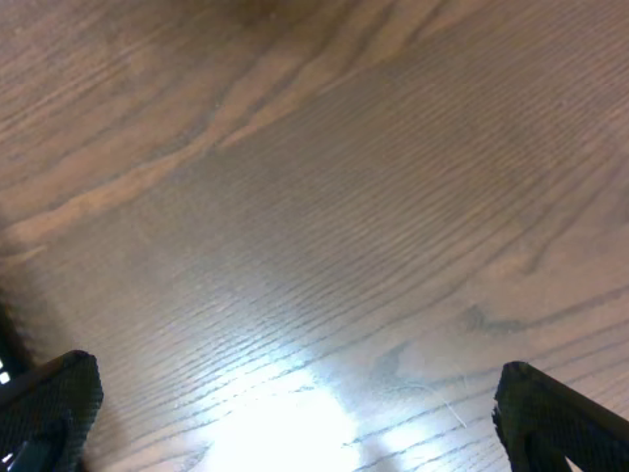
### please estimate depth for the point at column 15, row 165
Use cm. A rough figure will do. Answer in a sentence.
I'd estimate 28 cm.

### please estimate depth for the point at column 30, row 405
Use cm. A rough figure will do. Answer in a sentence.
I'd estimate 7 cm.

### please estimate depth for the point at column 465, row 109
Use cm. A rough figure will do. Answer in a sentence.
I'd estimate 29 cm.

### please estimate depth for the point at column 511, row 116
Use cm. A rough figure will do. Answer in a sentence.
I'd estimate 29 cm.

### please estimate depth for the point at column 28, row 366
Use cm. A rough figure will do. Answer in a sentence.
I'd estimate 29 cm.

